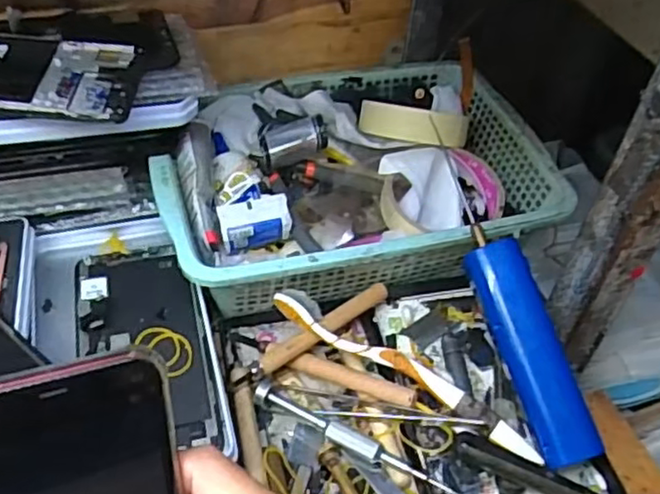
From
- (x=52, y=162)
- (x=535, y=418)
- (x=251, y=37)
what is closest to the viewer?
(x=535, y=418)

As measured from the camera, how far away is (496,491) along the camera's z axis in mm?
372

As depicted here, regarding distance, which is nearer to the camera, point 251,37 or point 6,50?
point 6,50

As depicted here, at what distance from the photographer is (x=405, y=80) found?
1.756 feet

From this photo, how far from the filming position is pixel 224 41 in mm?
482

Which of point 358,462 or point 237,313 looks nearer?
point 358,462

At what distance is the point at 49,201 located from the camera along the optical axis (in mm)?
429

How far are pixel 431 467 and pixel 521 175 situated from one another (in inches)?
8.82

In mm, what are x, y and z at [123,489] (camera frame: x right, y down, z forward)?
(-73, 86, 234)

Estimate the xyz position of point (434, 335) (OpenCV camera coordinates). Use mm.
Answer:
(70, 59, 440)

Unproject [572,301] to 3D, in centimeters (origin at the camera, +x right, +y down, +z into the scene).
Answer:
(14.3, 3.2, 38.9)

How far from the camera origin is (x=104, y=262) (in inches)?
16.88

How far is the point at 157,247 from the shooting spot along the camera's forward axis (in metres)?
0.442

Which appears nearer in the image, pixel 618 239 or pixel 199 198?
pixel 618 239

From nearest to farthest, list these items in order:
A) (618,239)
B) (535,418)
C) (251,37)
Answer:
(618,239) < (535,418) < (251,37)

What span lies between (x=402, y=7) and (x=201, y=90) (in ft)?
0.626

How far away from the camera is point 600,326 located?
1.292 feet

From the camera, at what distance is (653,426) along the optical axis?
49.8 cm

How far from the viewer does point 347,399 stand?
40.4 centimetres

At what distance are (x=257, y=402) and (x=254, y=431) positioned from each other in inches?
0.71

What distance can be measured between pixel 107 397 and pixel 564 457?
0.835ft

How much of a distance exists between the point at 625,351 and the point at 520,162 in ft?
0.644
